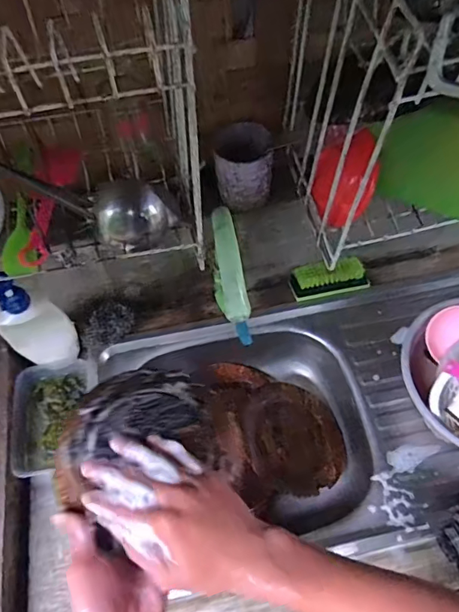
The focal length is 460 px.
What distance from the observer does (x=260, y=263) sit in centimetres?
81.2

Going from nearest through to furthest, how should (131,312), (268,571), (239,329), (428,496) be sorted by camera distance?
(268,571) → (239,329) → (428,496) → (131,312)

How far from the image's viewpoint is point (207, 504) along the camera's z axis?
39.8 centimetres

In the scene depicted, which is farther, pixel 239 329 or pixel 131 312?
pixel 131 312

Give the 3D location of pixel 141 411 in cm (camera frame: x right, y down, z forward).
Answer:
(-9.1, 10.9, 47.8)

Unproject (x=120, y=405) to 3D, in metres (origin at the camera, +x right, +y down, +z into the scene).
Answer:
(-0.113, 0.103, 0.479)

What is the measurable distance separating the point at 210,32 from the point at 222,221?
9.67 inches

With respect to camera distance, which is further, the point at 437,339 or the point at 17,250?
the point at 437,339

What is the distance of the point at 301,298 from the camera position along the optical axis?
0.823 metres

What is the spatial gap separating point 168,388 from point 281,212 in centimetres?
40.0

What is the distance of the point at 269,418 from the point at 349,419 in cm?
13.7

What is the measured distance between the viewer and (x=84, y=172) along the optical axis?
0.584 m

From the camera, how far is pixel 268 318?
2.700 feet

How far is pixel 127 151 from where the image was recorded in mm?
566

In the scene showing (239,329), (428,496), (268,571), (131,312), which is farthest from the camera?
(131,312)

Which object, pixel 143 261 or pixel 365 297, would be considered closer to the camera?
pixel 143 261

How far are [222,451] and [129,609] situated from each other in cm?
16.0

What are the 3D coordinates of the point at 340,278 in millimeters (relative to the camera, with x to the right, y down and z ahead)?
(195, -48, 819)

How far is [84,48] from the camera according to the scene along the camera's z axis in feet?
1.737

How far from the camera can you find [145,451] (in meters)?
0.434

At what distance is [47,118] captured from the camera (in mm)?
605

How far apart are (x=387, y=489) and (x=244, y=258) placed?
42.4 centimetres

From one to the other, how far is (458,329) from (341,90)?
0.401m
